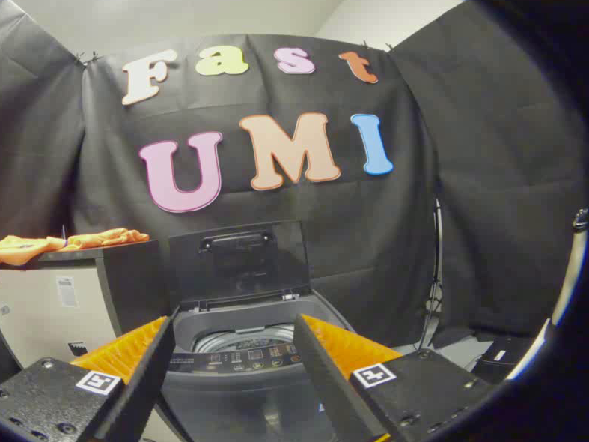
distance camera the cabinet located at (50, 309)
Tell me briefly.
The camera is 23.5 centimetres from the cabinet located at (50, 309).
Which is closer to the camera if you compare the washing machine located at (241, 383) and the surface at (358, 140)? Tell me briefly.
The washing machine located at (241, 383) is closer.
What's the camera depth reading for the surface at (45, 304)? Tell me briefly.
The depth is 23.2 centimetres.
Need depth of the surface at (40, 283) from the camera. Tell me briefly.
23.3 centimetres, roughly.
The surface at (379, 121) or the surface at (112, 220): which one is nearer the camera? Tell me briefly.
The surface at (112, 220), I think.
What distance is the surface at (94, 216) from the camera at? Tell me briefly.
Somewhere near 69.1 centimetres.
